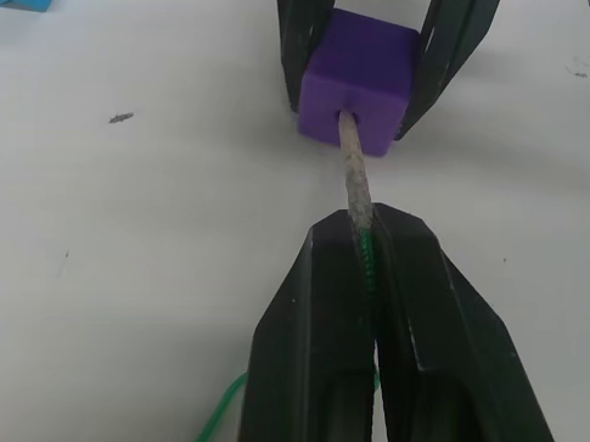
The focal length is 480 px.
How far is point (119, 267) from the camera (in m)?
0.137
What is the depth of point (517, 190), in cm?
15.1
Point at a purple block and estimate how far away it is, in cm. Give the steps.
Pixel: (363, 63)
Endpoints: (306, 68), (409, 97)
Span in the image = √((409 - 306)² + (97 - 68)²) = 107 px
Actual span ≈ 2.9 cm
Depth = focal length × actual span / span in the image = 480 × 2.9 / 107 = 13.0 cm
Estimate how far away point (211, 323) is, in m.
0.130
